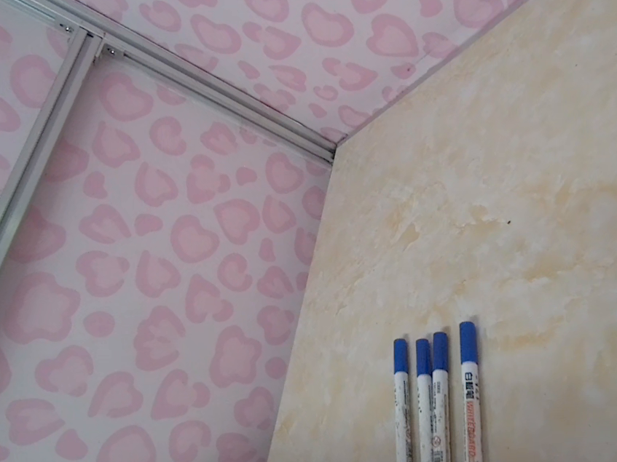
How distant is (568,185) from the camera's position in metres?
0.366

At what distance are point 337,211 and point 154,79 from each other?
35.1 centimetres

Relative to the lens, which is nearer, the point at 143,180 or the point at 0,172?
the point at 0,172

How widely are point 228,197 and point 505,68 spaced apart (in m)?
0.502

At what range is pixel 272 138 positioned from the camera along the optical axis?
90.9 centimetres

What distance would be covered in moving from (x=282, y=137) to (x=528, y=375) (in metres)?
0.649

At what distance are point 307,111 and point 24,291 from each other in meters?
0.478

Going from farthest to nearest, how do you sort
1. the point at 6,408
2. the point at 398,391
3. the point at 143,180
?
the point at 143,180
the point at 6,408
the point at 398,391

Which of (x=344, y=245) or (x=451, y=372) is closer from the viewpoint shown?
(x=451, y=372)

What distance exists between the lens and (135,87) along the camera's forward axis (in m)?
0.828

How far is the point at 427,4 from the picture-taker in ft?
1.963

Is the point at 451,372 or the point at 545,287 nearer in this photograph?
the point at 545,287

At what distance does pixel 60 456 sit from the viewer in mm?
686

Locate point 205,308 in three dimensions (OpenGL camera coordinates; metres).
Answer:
(-0.152, -0.115, -0.801)

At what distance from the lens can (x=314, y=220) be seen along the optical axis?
2.995ft

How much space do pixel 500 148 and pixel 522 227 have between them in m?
0.096

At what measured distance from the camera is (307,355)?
69.2 cm

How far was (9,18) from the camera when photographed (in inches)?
30.47

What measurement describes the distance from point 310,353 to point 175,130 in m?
0.403

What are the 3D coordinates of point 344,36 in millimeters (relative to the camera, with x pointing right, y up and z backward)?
(55, 250, -688)

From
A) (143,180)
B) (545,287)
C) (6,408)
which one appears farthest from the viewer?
(143,180)

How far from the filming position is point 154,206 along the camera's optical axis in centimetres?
80.2

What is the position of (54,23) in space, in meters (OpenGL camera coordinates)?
(-0.350, 0.275, -0.790)
